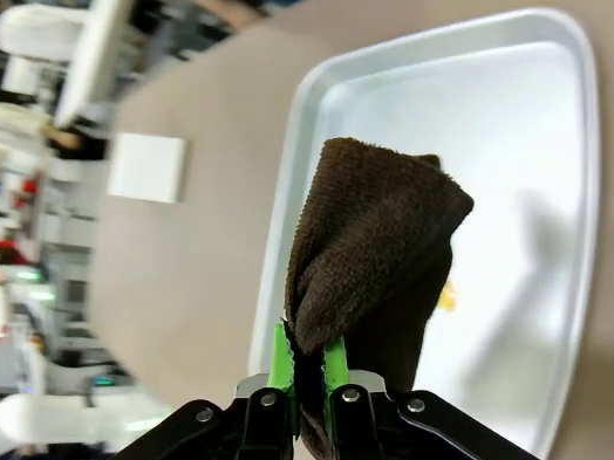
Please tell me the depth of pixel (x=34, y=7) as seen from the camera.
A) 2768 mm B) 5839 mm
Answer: A
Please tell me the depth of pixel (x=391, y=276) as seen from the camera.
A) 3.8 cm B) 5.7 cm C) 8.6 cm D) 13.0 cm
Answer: D
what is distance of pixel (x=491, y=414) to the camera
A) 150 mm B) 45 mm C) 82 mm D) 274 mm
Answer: D
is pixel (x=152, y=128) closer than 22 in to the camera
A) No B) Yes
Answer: A
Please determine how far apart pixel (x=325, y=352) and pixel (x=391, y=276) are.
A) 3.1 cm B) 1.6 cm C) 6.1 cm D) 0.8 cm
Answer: A
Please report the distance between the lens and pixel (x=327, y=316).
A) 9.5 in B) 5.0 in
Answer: B
